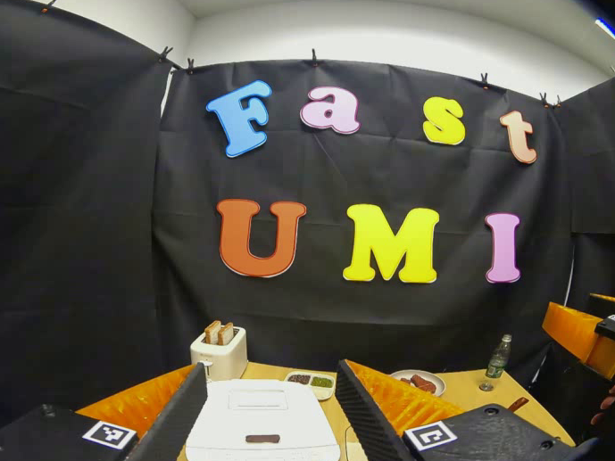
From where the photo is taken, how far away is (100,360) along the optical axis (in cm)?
64.3

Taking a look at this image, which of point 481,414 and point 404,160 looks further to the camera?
point 404,160

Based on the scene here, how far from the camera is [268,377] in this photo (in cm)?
74.0

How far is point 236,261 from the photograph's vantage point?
0.947 metres

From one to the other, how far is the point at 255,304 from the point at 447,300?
0.685m

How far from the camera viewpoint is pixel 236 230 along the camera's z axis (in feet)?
3.134

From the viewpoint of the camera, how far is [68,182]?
579 millimetres

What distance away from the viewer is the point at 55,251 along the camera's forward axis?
547 millimetres

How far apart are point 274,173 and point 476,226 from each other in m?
0.765

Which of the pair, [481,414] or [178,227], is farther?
[178,227]

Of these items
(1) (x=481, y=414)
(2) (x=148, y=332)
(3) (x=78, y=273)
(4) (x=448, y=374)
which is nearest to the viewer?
(1) (x=481, y=414)

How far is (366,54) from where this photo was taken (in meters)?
0.963

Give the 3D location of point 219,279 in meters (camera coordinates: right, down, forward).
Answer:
(-0.305, 0.193, 0.940)

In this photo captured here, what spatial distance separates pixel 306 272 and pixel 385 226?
320mm

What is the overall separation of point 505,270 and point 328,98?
3.209ft

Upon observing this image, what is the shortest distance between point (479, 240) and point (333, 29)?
1.194 metres

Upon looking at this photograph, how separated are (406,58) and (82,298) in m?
1.556

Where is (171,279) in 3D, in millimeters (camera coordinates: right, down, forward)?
(-492, 201, 940)

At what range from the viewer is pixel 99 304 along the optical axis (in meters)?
0.681

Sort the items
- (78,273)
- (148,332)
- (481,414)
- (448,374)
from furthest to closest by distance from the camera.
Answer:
(148,332)
(448,374)
(78,273)
(481,414)

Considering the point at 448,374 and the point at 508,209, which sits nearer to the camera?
the point at 448,374

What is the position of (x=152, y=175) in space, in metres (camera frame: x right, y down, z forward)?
(-0.553, -0.234, 0.900)

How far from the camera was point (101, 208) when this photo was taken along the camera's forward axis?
0.700m
